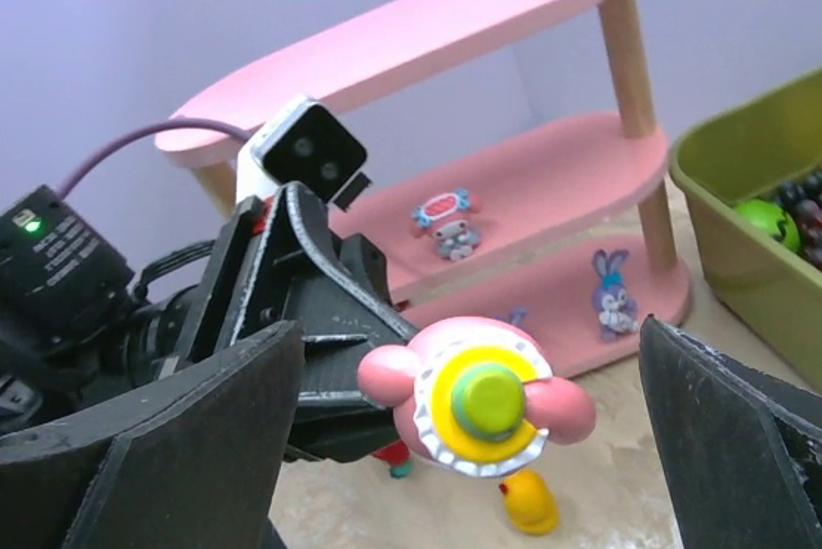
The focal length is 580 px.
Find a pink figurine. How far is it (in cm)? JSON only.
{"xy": [442, 218], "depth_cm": 44.8}
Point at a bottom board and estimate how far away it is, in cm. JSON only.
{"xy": [555, 287], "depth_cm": 66.3}
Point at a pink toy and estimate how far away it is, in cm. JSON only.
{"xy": [561, 407], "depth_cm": 13.3}
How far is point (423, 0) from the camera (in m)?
0.480
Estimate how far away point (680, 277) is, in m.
0.610
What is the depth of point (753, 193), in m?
0.615
